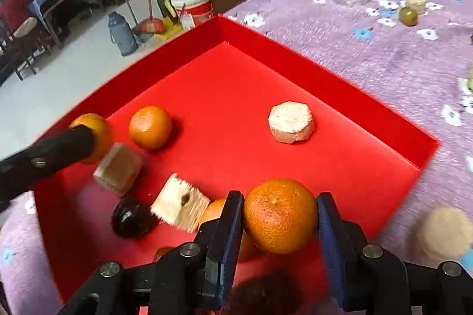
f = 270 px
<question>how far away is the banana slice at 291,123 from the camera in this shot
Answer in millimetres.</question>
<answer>Around 178 millimetres</answer>
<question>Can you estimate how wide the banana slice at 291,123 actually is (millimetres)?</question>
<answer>Around 30 millimetres</answer>
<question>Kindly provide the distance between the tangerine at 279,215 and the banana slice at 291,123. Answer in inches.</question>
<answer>Around 3.3 inches</answer>
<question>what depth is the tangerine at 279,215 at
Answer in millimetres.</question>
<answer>Around 103 millimetres</answer>
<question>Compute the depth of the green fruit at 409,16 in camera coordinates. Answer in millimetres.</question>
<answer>Around 272 millimetres</answer>
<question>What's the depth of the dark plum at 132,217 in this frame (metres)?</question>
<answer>Around 0.141 metres</answer>
